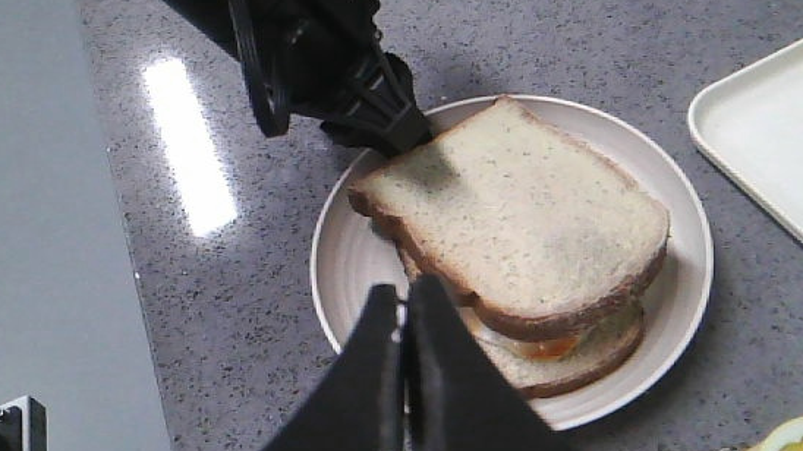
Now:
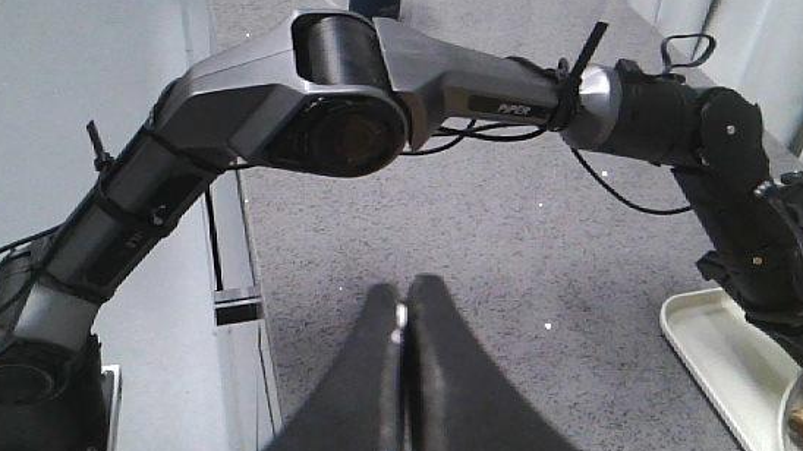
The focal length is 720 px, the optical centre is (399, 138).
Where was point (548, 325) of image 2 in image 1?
hidden
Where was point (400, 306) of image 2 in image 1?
on the gripper
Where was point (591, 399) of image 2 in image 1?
hidden
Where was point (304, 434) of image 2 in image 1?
on the gripper
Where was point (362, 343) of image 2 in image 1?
on the gripper
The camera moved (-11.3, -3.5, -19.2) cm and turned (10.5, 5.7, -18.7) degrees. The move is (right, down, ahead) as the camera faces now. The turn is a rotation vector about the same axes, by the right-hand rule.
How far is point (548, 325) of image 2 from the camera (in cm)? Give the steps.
Match in image 1: hidden, so can't triangulate
Depth by eye ≈ 59.6 cm
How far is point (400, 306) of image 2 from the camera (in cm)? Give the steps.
Match in image 1: it moves with the camera, so can't triangulate
Depth by eye ≈ 10.2 cm
